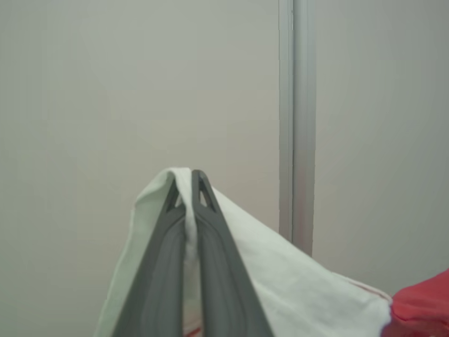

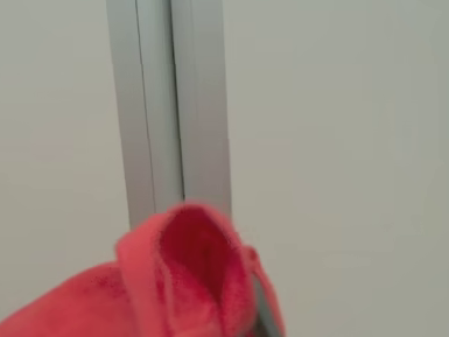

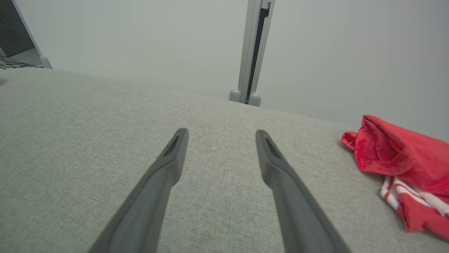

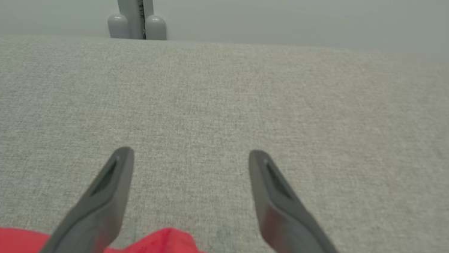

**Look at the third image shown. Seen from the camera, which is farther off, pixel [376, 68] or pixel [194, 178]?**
pixel [376, 68]

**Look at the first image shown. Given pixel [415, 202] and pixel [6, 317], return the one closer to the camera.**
pixel [6, 317]

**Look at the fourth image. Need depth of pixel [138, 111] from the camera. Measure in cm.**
19.9

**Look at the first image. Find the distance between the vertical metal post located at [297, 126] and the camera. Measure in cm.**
43.7

